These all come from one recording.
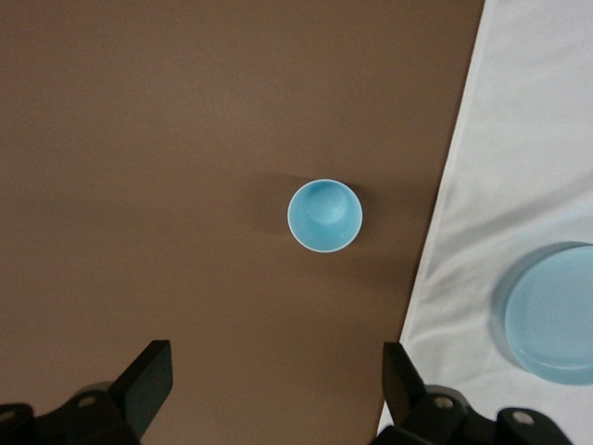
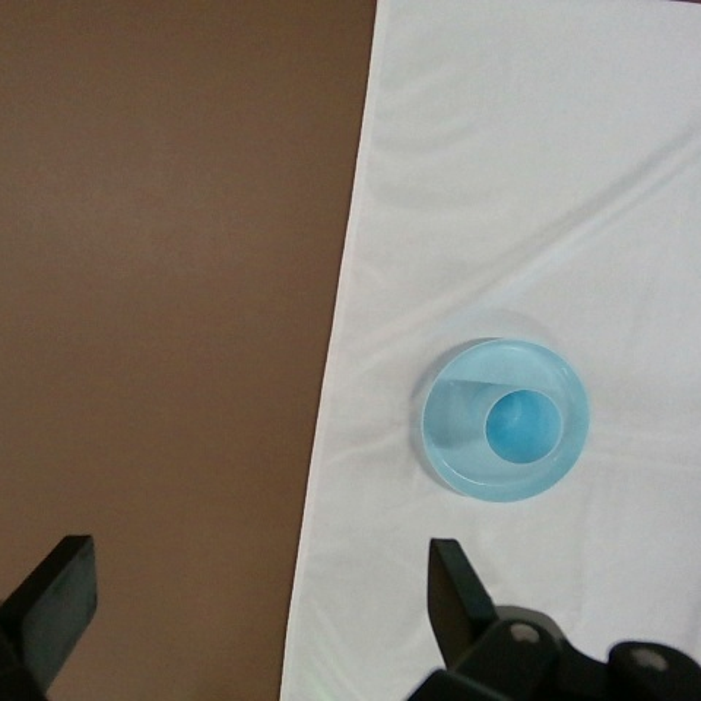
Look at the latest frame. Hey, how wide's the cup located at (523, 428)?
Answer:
18.4 centimetres
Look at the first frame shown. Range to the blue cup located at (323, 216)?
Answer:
43.9 centimetres
